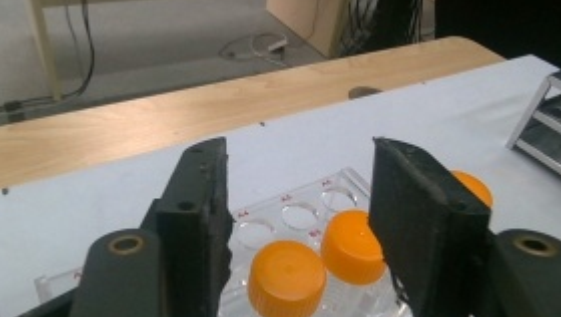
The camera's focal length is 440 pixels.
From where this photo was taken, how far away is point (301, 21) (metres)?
About 2.086 m.
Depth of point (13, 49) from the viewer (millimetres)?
About 1728 mm.
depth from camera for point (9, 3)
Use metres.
About 2.055 m.
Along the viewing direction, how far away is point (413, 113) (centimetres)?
About 42.2 cm.
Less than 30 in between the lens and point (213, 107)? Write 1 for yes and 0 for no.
1
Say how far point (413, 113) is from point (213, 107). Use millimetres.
About 191 mm.
